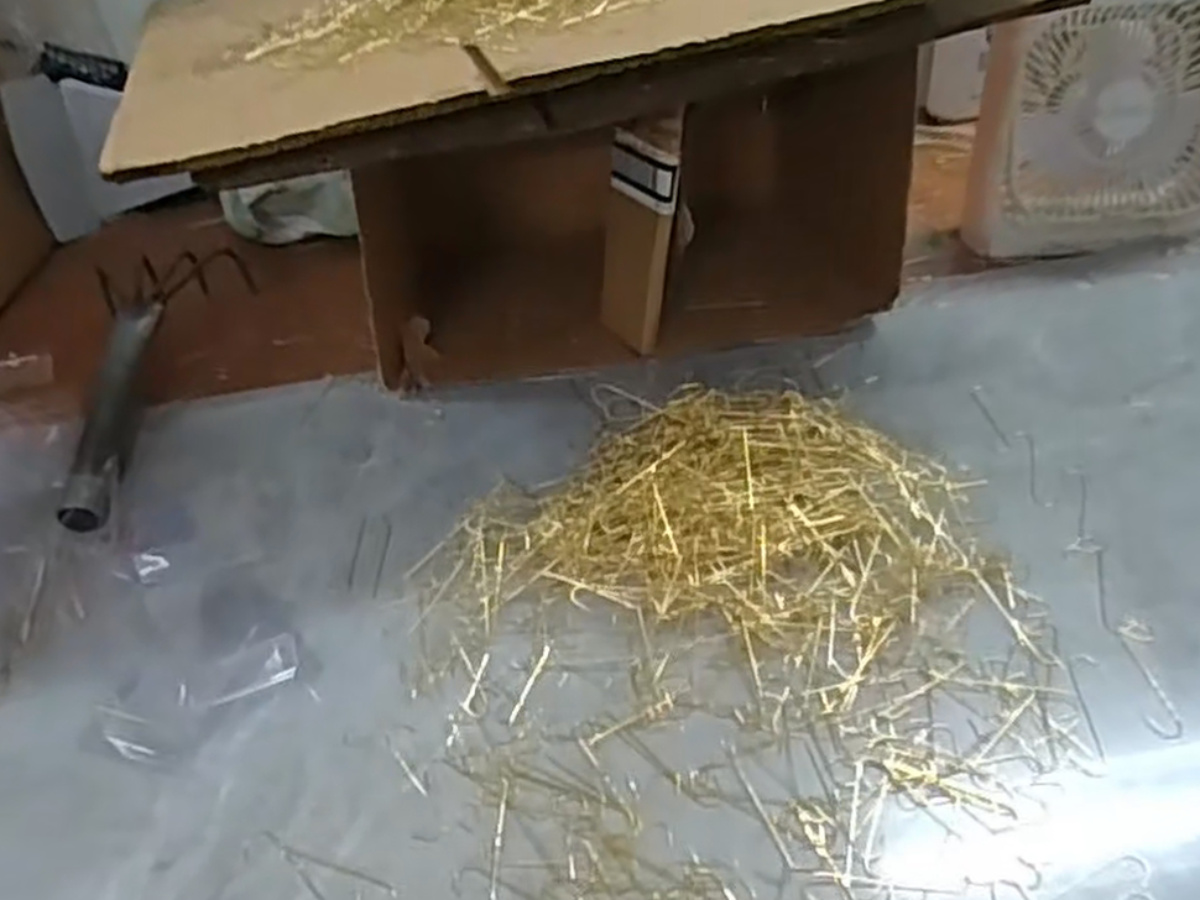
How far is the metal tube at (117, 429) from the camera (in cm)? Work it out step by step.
Edge pixels: (145, 301), (80, 532)
Physical span: about 15.8 cm
Apparent span = sqrt((145 - 80)^2 + (532 - 301)^2) = 240 px
Focal length: about 960 px
Distance from the camera = focal length * physical span / apparent span = 960 * 15.8 / 240 = 63.2 cm
